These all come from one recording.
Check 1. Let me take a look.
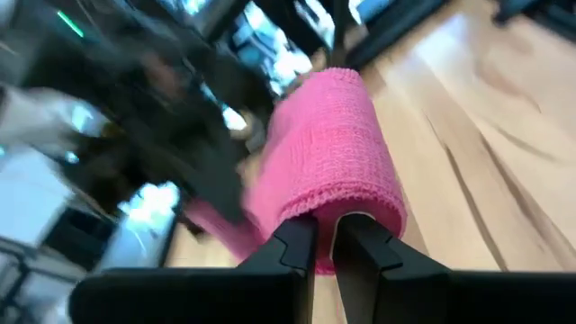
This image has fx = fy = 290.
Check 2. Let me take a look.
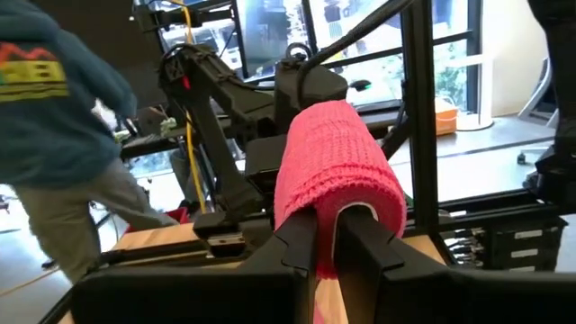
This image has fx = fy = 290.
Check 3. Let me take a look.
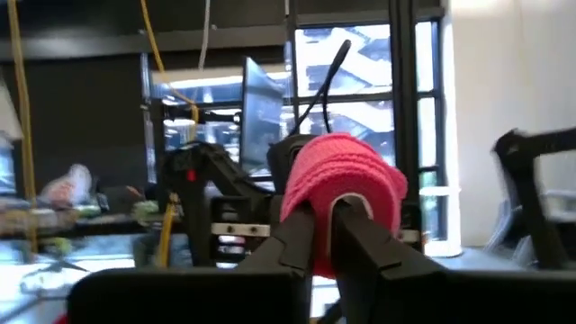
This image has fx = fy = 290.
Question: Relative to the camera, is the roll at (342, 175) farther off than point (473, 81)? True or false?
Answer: false

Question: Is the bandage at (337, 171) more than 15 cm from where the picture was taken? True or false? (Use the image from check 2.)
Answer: false

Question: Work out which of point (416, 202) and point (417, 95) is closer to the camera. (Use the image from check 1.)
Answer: point (416, 202)

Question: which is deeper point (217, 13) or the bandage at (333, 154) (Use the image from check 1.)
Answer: point (217, 13)

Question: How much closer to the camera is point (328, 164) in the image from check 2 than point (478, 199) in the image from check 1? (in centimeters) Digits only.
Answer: 15.6

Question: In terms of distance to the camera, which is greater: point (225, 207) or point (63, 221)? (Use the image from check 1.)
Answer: point (63, 221)

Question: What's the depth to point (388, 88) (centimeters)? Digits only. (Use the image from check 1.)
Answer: 42.3

